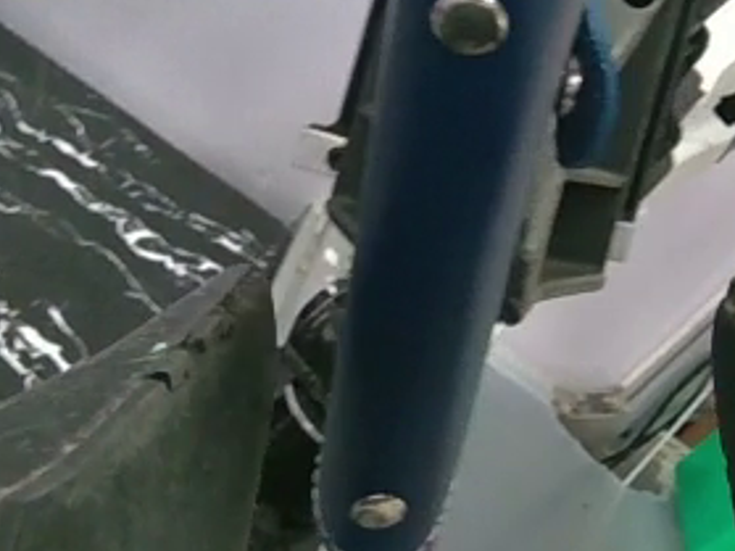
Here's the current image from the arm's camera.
The camera is separated from the spot at (193, 549) by 12.4cm.
The image puts the spot at (262, 133) at a depth of 84.4cm.
The scene depth at the spot at (628, 391) is 89.2cm.
Relative to the camera, the spot at (449, 238) sits at a depth of 12.2cm.
The spot at (620, 177) has a depth from the camera of 24.2cm.
Of the pair the spot at (617, 454) and the spot at (101, 175), the one farther out is the spot at (617, 454).
A straight line from the spot at (449, 238) to the spot at (262, 133) would be 73.4cm long.
